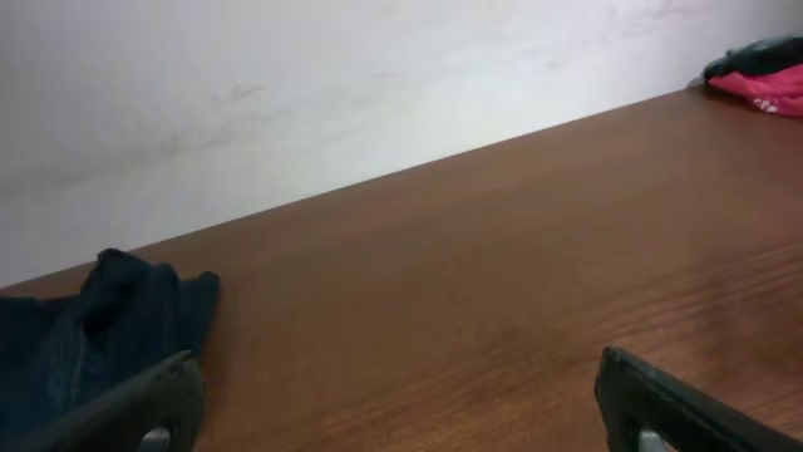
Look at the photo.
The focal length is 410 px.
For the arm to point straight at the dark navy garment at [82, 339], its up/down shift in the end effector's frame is 11.4 cm down.
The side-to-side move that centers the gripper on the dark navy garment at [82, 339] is 21.4 cm left.
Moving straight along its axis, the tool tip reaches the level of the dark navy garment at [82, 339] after 13.8 cm.
